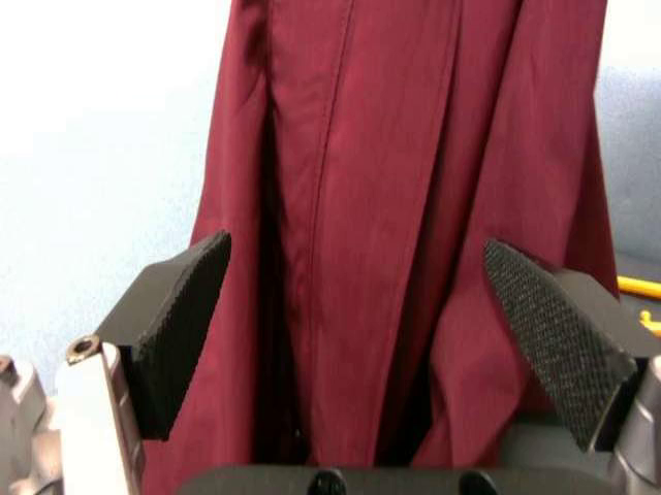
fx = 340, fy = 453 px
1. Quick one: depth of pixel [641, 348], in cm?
Somewhere near 7.4 cm.
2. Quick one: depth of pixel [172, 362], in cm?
Somewhere near 8.9 cm.
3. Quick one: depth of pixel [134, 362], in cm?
Somewhere near 7.7 cm.
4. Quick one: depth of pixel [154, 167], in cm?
Somewhere near 46.5 cm.
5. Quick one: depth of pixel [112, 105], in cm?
Somewhere near 43.5 cm.
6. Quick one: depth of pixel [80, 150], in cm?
Somewhere near 42.6 cm.
